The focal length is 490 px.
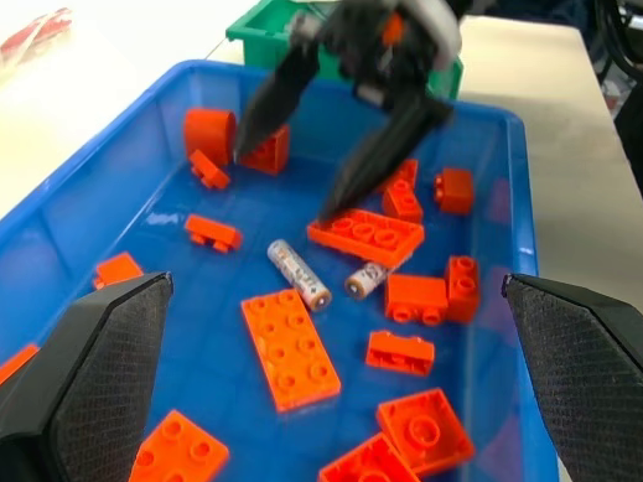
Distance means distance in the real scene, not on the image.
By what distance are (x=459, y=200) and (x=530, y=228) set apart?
8.6 centimetres

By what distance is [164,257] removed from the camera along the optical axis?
0.28m

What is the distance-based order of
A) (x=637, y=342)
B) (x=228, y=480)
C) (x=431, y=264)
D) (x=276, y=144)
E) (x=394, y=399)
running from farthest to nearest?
(x=276, y=144) > (x=431, y=264) > (x=394, y=399) > (x=228, y=480) > (x=637, y=342)

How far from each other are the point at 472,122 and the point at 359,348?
0.531ft

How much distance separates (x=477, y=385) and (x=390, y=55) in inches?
6.17

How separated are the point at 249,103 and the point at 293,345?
13.5cm

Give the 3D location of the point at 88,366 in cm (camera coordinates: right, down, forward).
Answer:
(-3.1, 1.7, 6.3)

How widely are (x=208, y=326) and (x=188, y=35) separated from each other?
1.423 ft

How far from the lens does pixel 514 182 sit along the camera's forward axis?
0.26 meters

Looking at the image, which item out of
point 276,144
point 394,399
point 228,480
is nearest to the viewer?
point 228,480

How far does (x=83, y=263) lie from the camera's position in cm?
26.0

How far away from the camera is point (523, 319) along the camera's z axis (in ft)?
0.33

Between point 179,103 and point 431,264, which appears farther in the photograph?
point 179,103

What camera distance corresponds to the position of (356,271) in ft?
0.92

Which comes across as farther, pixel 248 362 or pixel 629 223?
pixel 629 223

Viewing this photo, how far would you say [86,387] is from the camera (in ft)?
0.20

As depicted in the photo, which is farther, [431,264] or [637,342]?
[431,264]

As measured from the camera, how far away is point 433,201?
1.072 ft

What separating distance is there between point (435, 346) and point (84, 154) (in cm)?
20.7

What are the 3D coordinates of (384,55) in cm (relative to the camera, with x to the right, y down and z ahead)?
(3.0, -8.8, 23.5)

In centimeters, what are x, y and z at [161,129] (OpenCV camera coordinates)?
(-10.6, -7.4, 32.1)

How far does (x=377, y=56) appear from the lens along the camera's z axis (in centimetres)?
23.7

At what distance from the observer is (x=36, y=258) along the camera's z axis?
0.22 meters
